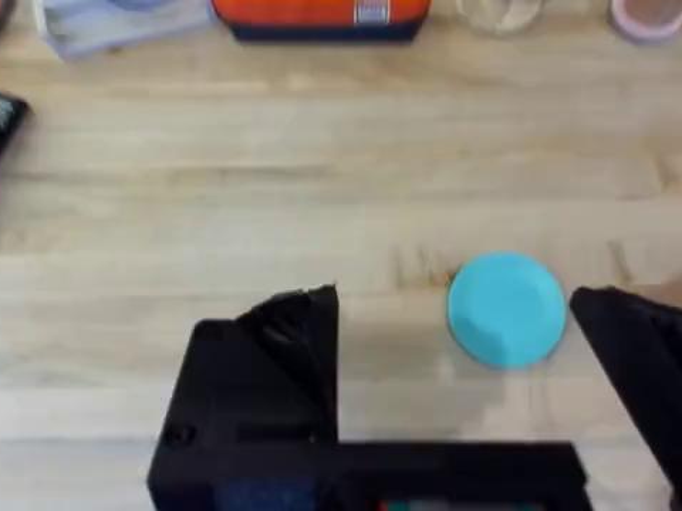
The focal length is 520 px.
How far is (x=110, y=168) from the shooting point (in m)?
0.56

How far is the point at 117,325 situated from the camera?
20.51 inches

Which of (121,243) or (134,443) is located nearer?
(134,443)

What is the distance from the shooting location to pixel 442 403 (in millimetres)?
501

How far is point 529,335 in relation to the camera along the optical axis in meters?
0.51

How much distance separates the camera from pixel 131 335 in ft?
1.70

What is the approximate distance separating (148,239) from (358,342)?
24.4cm

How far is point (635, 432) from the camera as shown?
1.616 ft

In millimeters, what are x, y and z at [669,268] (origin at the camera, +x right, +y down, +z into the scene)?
(333, 14, 525)

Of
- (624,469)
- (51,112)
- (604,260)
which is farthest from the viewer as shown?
(51,112)

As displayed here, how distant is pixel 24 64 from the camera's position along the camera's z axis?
587 mm

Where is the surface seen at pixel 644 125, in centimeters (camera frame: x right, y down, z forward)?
(32.6, -14.0, 55.9)

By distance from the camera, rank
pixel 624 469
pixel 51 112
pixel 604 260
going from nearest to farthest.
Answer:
pixel 624 469 < pixel 604 260 < pixel 51 112

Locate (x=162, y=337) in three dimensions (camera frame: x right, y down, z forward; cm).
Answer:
(-17.9, 8.2, 51.8)

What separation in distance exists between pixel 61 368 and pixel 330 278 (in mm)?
282

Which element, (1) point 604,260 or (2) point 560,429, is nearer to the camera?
(2) point 560,429

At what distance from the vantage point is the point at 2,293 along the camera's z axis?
0.53 metres

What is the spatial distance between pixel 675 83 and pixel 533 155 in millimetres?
181

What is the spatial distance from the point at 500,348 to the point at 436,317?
68 millimetres

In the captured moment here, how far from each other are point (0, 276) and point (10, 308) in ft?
0.12

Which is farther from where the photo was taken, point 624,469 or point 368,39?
point 368,39

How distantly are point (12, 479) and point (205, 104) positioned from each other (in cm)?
42.4

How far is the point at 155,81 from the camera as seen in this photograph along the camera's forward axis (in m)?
0.58
